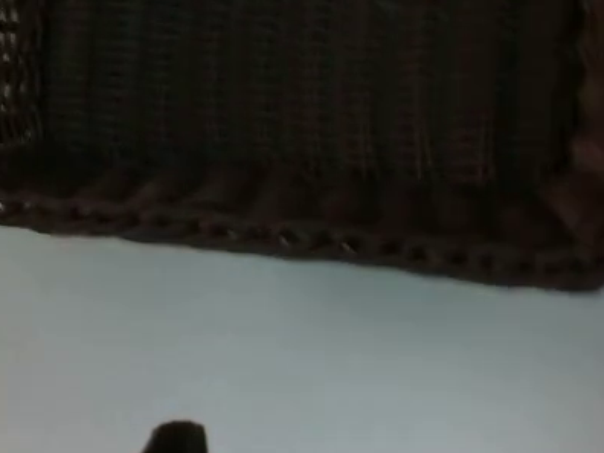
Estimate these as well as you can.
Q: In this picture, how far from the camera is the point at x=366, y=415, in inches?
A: approximately 15.1 inches
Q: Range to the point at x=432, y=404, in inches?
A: approximately 14.9 inches
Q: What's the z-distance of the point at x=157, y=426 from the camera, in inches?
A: approximately 15.6 inches
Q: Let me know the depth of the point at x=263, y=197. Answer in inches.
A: approximately 14.2 inches
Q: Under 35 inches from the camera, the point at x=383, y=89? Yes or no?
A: yes
